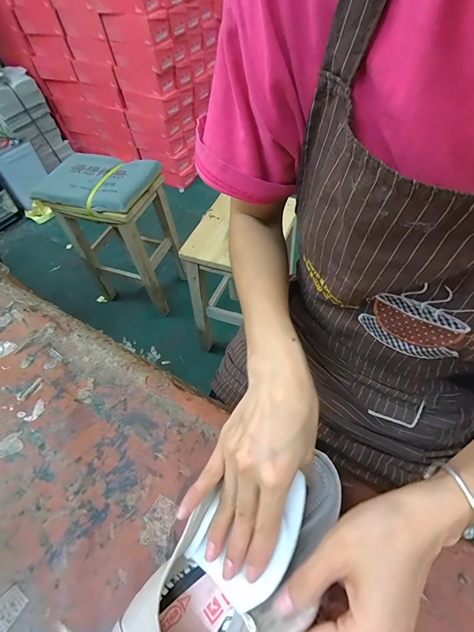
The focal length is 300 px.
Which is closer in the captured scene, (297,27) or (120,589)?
(297,27)

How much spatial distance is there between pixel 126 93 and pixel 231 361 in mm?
1677

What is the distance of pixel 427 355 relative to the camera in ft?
0.861

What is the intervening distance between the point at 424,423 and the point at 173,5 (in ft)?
5.684

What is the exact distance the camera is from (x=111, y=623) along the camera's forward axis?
0.792 ft

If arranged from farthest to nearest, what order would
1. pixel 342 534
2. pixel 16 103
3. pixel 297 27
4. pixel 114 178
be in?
pixel 16 103, pixel 114 178, pixel 342 534, pixel 297 27

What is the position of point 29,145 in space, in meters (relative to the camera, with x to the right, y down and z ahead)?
(-1.214, -0.999, 1.776)

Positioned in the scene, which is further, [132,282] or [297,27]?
[132,282]

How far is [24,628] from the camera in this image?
24.3cm

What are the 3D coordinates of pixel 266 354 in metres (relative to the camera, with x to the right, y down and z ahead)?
(0.026, 0.034, 0.268)

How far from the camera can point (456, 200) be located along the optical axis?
15.1 centimetres

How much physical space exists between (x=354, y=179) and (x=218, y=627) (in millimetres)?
335

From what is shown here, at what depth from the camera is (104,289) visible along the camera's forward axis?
137.8cm

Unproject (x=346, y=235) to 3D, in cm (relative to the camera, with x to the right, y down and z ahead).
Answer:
(7.6, -5.5, 20.9)

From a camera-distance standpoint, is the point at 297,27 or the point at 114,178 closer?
the point at 297,27

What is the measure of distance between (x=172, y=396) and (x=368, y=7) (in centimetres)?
34.6

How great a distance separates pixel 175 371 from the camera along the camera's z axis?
3.878ft

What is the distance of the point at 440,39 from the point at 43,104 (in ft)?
8.042

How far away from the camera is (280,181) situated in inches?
10.89

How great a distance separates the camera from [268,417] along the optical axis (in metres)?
0.235

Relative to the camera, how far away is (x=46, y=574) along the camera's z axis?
26.1 centimetres

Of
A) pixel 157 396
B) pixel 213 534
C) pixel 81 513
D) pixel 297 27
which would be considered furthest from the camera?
pixel 157 396

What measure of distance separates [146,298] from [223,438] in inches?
48.50
